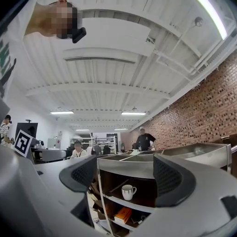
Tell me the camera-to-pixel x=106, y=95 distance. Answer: 8.4 feet
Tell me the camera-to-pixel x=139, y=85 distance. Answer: 7.0 feet
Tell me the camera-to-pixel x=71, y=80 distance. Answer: 5.8 feet
